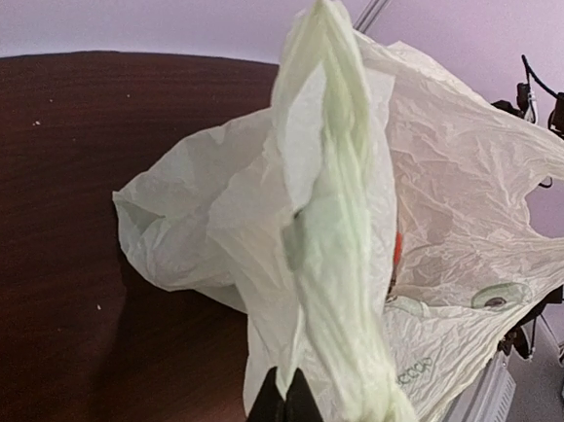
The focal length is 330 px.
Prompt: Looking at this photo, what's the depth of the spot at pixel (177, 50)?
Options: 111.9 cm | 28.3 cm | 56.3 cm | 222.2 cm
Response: 56.3 cm

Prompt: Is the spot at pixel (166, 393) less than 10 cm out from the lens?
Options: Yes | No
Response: No

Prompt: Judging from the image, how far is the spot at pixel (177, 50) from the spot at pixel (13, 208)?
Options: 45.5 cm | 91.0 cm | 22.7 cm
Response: 45.5 cm

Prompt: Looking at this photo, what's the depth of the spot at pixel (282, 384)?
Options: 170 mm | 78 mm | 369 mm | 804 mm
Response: 78 mm

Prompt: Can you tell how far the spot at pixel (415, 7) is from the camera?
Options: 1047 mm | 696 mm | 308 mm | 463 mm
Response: 696 mm

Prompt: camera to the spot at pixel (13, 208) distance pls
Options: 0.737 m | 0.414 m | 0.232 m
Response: 0.232 m

